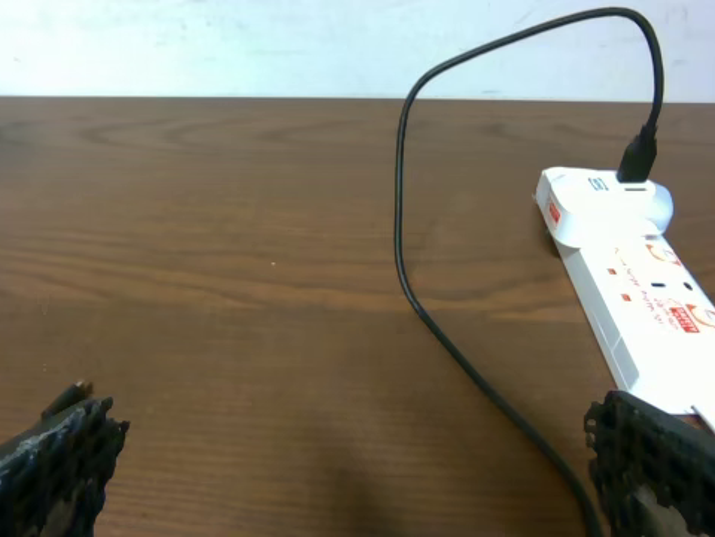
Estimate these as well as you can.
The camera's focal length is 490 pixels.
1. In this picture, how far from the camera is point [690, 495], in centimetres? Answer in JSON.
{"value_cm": 6.8}
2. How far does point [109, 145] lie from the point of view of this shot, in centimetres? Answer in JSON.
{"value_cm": 48.2}
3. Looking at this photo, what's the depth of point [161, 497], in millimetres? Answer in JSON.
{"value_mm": 213}
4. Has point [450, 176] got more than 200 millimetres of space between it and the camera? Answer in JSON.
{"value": true}
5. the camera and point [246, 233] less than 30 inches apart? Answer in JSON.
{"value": true}
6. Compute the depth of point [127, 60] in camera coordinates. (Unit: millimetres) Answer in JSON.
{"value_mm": 557}
